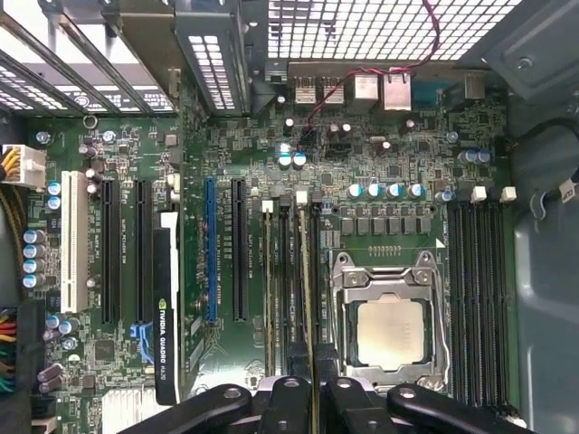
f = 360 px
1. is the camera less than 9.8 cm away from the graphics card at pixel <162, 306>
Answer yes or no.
No.
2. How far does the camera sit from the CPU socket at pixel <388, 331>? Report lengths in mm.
228 mm.
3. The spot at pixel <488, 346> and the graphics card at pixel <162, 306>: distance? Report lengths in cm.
21 cm.
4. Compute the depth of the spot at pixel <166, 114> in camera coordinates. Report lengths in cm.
23 cm.
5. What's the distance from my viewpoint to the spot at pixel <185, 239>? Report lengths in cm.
16 cm.
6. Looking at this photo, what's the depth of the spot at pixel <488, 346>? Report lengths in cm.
24 cm.
